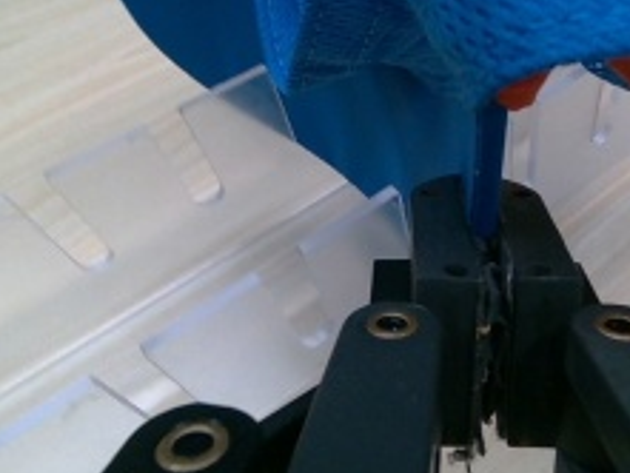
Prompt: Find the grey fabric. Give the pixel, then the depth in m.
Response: I'd need a view that shows the grey fabric, and this one doesn't.

